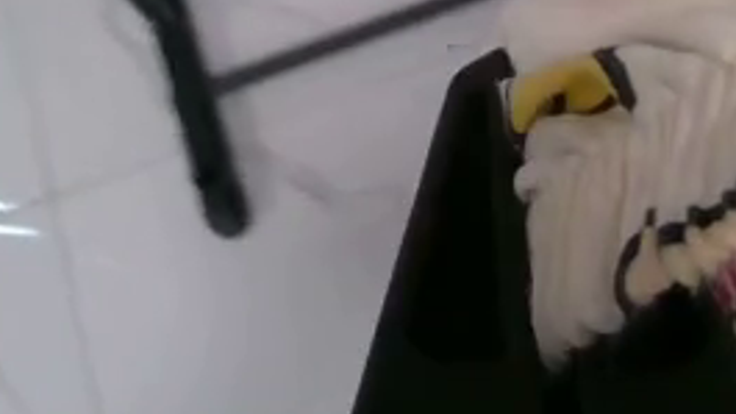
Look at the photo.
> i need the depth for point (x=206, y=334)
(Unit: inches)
Its depth is about 31.8 inches.
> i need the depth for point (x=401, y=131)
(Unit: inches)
Its depth is about 32.6 inches.
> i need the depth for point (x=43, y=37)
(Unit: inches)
Its depth is about 35.3 inches.
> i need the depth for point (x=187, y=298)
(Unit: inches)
Its depth is about 32.2 inches.
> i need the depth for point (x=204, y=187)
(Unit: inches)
Its depth is about 31.6 inches.
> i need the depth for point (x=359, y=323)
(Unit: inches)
Its depth is about 31.4 inches.
